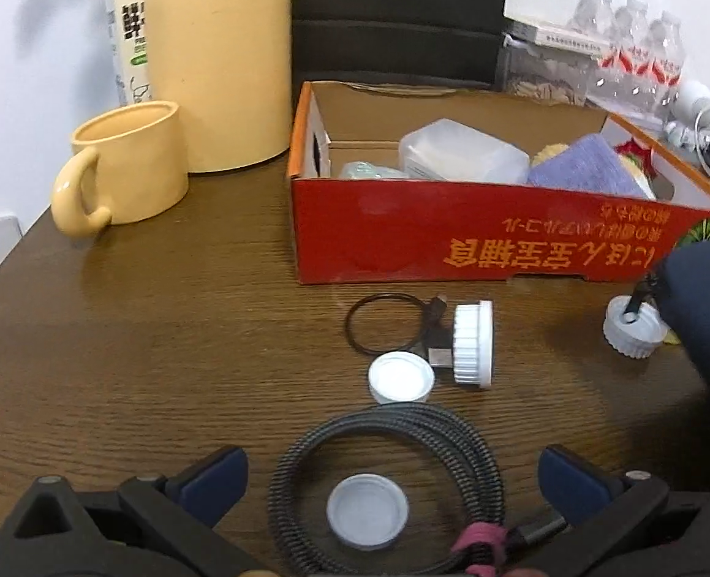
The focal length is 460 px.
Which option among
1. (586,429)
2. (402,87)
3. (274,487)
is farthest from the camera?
(402,87)

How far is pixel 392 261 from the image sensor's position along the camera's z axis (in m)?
0.267

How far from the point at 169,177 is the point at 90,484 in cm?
25.3

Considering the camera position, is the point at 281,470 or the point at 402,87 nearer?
the point at 281,470

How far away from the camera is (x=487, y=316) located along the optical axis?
0.197 m

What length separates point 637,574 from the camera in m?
0.048

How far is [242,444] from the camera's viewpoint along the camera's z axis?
191 millimetres

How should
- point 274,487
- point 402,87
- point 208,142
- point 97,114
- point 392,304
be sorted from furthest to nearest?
point 97,114, point 402,87, point 208,142, point 392,304, point 274,487

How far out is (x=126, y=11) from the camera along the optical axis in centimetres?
37.2

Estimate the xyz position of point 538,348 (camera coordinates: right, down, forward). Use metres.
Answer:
(0.102, 0.032, 0.238)

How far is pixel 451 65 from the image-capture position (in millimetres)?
484

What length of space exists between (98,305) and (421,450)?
21.9cm

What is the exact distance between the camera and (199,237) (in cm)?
32.1

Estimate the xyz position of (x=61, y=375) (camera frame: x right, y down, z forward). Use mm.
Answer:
(-168, 44, 218)

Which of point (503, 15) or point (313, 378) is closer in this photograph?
point (313, 378)

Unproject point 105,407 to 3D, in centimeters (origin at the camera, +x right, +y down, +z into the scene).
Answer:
(-12.9, 5.7, 20.4)

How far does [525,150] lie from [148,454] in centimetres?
45.1

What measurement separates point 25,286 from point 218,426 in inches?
8.58

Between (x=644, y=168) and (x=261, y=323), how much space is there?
0.354 m

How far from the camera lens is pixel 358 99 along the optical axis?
41.9cm

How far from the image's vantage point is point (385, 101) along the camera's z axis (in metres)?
0.422

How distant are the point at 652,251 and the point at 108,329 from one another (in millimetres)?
360

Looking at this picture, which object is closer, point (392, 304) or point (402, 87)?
point (392, 304)
